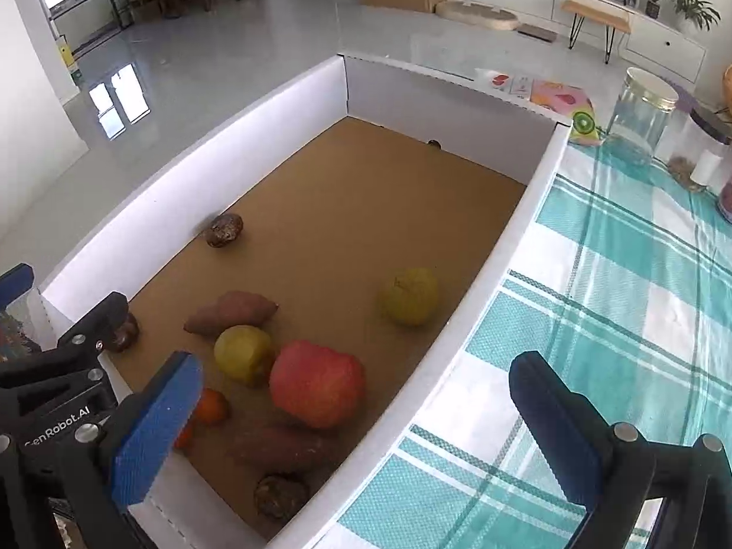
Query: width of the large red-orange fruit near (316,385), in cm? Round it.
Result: Best guess: 6cm.
